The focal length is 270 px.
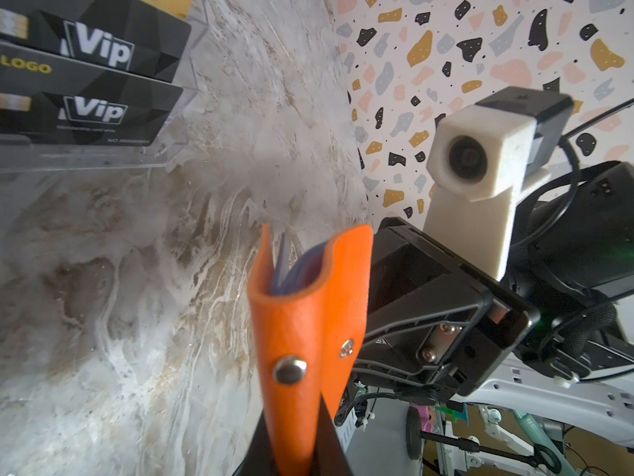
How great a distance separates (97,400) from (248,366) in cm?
12.6

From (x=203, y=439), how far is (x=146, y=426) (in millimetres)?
53

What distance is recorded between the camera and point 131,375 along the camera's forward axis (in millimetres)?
157

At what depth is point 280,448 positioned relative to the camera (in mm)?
58

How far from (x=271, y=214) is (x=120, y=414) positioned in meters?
0.214

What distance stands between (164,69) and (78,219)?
97 mm

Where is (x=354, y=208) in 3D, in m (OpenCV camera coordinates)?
(0.074, -0.054, 0.557)

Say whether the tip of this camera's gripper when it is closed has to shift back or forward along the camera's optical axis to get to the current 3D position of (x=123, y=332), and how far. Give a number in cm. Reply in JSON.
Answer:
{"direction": "forward", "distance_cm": 6.6}

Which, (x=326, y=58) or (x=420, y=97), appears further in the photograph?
(x=420, y=97)

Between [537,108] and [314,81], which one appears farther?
[314,81]

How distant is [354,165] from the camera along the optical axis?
59.1 centimetres

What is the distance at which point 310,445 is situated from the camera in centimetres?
5.9

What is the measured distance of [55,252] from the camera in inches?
5.26

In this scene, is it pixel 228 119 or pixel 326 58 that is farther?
pixel 326 58

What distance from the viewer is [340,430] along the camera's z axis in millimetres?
383

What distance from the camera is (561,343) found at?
0.698ft

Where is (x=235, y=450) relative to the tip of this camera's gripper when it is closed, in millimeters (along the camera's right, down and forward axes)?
(-62, 118, 129)

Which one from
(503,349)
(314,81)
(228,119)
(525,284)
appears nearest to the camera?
(503,349)

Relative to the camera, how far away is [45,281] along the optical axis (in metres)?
0.128

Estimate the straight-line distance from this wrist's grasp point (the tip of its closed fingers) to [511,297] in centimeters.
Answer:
12.7

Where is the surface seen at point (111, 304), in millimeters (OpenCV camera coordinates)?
(-128, 38, 153)

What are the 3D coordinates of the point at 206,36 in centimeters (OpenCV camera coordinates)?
(-10.7, -18.0, 25.6)

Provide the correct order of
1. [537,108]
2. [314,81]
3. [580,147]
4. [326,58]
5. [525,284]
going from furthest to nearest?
1. [580,147]
2. [326,58]
3. [314,81]
4. [525,284]
5. [537,108]

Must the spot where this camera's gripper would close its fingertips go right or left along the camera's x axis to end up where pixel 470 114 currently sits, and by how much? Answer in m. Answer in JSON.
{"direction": "right", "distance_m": 0.079}

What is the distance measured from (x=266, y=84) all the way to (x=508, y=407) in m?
0.483

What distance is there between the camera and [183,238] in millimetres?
204

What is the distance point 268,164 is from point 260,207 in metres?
0.057
